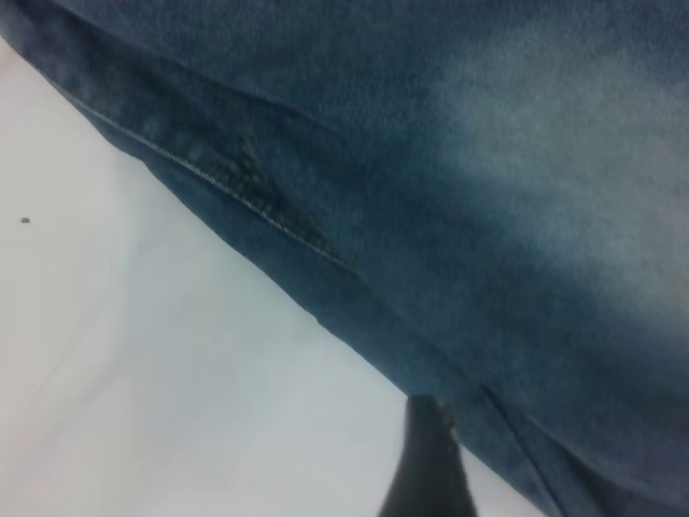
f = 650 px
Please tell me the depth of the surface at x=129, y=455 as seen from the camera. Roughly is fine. Somewhere near 31 cm.
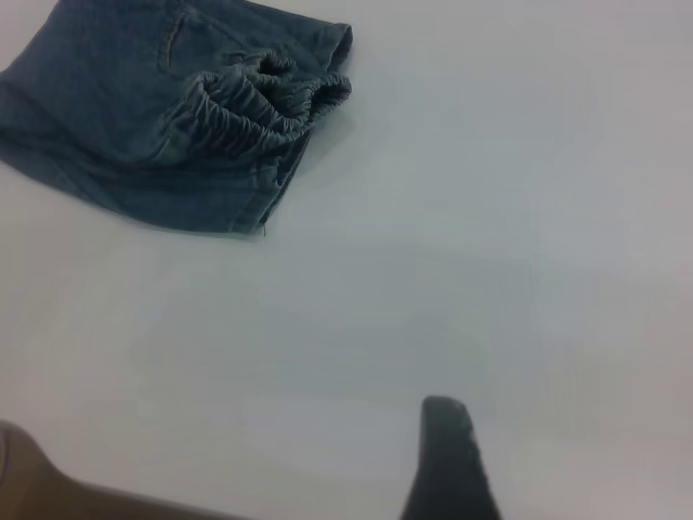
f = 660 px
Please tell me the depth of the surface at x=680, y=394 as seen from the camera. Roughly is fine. Somewhere near 42 cm.
